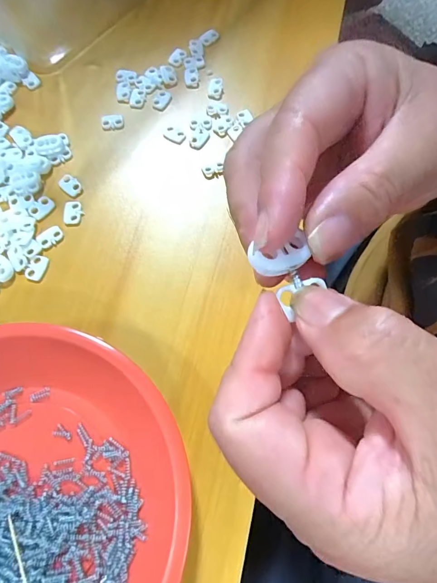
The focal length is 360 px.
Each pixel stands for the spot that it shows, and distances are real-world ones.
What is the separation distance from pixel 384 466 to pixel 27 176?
294 mm

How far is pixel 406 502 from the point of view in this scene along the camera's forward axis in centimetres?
8.4

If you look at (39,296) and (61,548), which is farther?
(39,296)

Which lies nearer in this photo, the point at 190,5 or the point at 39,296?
the point at 39,296

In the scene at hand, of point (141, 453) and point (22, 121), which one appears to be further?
point (22, 121)

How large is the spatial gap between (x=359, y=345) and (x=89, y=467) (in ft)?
0.621

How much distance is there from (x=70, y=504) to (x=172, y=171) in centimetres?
23.4

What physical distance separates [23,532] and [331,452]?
19.3 cm

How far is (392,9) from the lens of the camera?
3.661 ft

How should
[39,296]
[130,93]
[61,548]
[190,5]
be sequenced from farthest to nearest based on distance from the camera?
1. [190,5]
2. [130,93]
3. [39,296]
4. [61,548]

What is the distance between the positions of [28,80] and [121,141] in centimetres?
10.9

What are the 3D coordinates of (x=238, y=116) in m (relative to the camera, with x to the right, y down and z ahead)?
(0.016, -0.144, 0.297)

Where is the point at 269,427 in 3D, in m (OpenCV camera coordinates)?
(0.014, 0.036, 0.094)

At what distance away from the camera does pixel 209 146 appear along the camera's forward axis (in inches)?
11.38

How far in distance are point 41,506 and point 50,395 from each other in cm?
6.1

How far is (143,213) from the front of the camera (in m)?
0.272

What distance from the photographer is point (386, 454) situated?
9.0 centimetres

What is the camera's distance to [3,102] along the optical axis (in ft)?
0.996

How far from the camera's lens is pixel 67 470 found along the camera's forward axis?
0.213 metres

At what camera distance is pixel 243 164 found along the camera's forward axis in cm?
13.0

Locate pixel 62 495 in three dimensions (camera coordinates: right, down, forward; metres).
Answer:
(-0.090, 0.118, 0.207)

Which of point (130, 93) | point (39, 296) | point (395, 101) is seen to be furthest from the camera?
point (130, 93)

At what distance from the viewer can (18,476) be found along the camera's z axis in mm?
211
